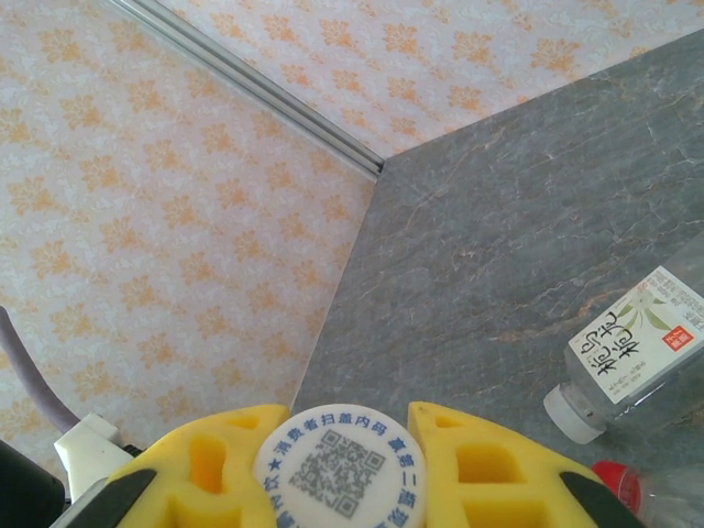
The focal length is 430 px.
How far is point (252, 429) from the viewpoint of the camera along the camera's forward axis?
3.01 inches

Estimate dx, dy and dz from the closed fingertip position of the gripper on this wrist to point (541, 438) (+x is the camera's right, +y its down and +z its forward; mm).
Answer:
(149, 109, 252)

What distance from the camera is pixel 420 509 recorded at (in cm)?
6.3

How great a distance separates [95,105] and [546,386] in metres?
0.71

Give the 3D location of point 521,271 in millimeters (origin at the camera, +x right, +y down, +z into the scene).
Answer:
(168, 11, 435)

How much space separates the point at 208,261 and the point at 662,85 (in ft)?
2.11

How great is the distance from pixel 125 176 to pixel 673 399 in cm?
71.4

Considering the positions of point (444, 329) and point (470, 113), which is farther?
point (470, 113)

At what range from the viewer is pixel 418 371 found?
495 mm

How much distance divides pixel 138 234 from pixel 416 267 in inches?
16.97

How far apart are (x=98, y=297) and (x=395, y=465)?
688mm

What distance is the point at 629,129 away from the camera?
0.40 metres

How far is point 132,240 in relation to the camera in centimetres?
66.1

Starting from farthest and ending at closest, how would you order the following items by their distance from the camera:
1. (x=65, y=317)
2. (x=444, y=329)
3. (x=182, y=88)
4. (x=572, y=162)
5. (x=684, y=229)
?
(x=182, y=88) → (x=65, y=317) → (x=444, y=329) → (x=572, y=162) → (x=684, y=229)

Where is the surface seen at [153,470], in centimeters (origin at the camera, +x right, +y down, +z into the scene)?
(-3.0, 3.1, 6.3)

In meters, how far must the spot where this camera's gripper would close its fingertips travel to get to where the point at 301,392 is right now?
0.63

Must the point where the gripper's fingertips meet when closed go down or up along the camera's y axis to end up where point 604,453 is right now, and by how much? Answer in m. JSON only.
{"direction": "down", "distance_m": 0.103}

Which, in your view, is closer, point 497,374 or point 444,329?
point 497,374

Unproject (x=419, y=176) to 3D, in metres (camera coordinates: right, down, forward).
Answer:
(0.101, -0.134, 0.686)

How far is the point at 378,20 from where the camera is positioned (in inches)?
21.10

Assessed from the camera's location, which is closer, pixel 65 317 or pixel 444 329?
pixel 444 329

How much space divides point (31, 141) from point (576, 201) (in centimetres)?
70.5

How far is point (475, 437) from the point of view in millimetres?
73

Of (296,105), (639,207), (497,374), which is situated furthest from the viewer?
(296,105)

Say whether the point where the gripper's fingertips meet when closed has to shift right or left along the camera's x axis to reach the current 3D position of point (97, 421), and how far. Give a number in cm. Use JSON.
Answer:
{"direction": "left", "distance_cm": 9.9}

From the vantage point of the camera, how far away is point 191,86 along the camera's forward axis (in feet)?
2.33

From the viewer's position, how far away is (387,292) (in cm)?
61.7
